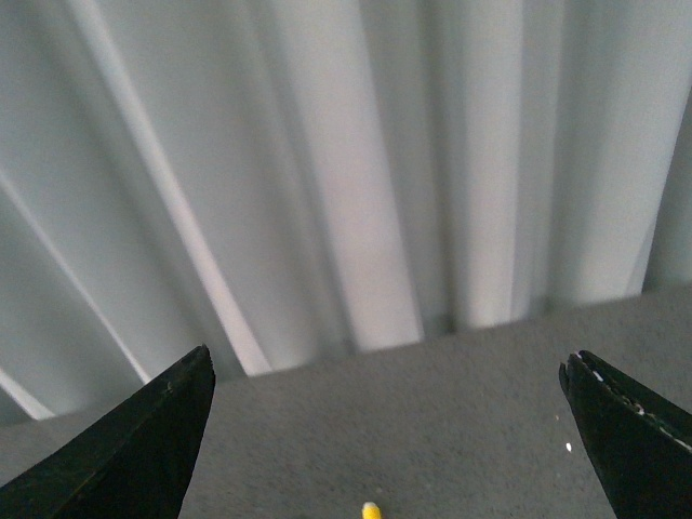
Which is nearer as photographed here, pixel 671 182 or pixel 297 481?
pixel 297 481

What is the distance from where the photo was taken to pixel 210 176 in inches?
16.47

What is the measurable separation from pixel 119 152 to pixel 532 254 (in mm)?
476

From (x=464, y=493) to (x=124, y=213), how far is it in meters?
0.443

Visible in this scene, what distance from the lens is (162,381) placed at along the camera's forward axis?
8.4 centimetres

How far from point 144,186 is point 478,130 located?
1.130 ft

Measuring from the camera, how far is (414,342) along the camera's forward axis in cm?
56.2

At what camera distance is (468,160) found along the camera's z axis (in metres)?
0.444

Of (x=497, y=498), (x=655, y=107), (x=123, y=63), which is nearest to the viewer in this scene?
(x=123, y=63)

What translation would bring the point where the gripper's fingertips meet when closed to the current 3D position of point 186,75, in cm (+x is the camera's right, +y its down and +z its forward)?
(-14.6, -18.6, 26.9)

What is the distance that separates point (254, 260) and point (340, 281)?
10.5cm

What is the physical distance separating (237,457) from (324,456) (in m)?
0.102

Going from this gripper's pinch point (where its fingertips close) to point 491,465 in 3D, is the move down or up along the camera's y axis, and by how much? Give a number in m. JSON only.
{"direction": "down", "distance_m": 0.170}

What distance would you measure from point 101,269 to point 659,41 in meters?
0.597

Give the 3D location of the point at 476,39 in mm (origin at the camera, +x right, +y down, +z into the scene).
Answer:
(113, -197, 373)

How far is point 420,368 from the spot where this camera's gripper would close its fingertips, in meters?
0.444

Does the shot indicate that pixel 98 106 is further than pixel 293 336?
No

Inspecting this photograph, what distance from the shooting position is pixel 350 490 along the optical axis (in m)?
0.421

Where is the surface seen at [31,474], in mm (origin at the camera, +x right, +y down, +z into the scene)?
(-46, 31, 62)

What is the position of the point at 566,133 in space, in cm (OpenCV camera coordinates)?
(23.8, -14.2, 46.4)

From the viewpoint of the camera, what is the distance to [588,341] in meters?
0.502

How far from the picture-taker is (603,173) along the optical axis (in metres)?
0.480

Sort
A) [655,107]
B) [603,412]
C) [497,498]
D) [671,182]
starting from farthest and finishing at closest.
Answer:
1. [671,182]
2. [655,107]
3. [497,498]
4. [603,412]

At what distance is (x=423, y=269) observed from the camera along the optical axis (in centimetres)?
53.0

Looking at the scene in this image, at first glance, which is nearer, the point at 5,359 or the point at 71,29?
the point at 71,29

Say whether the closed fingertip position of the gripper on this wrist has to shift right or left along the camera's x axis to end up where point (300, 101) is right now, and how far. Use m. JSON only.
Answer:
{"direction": "left", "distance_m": 0.050}

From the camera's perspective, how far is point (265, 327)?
53.6cm
